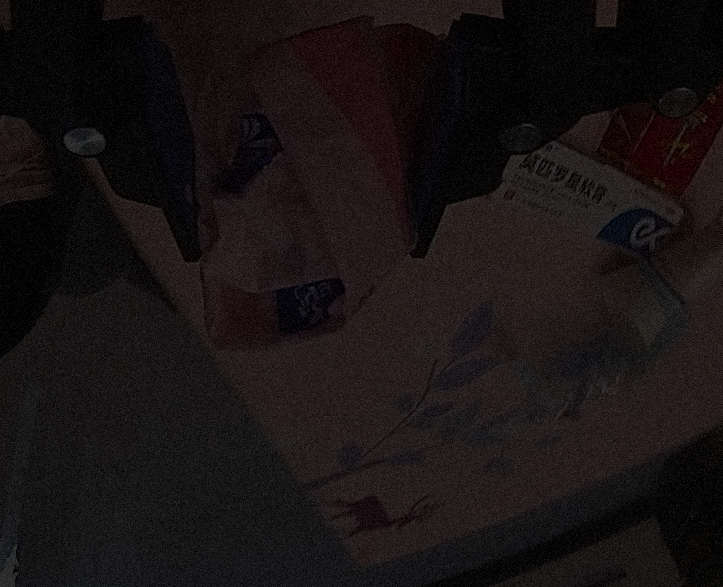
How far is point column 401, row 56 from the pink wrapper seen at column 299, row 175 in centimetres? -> 3.2 centimeters.
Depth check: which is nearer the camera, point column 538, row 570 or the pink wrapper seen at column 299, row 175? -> The pink wrapper seen at column 299, row 175.
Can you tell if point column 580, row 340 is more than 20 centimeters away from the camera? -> Yep.
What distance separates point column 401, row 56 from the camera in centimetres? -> 10.0 centimeters.
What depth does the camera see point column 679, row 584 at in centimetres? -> 147.2 centimeters.
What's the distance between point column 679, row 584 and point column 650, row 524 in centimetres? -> 25.1 centimeters.
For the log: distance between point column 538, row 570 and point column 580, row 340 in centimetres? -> 161.9 centimeters.
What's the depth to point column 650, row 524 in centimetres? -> 165.3 centimeters.
